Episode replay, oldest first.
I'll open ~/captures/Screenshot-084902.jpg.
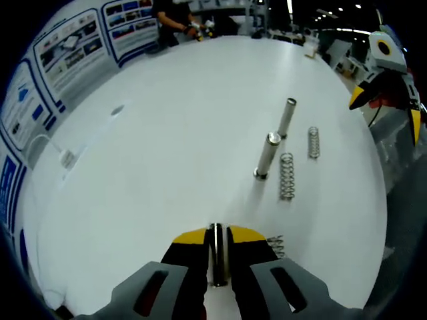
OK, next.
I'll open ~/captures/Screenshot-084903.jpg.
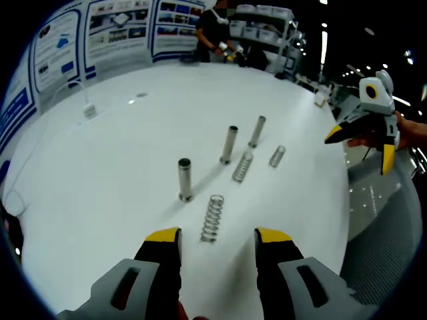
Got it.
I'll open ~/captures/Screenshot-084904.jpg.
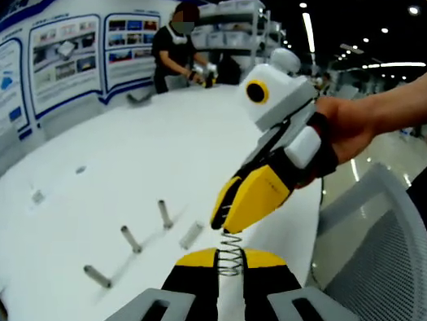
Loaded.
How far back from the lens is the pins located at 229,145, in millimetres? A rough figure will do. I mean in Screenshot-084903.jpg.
about 179 millimeters
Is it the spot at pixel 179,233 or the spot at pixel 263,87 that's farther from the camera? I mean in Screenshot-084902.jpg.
the spot at pixel 263,87
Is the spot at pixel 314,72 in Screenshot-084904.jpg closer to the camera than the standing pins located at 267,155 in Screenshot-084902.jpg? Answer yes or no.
no
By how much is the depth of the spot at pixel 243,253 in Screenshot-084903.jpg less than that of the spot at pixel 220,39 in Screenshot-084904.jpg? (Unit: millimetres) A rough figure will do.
1973 millimeters
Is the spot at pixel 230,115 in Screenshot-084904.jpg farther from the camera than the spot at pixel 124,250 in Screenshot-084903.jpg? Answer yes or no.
yes
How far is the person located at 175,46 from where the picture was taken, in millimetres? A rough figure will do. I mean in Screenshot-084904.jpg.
about 1265 millimeters
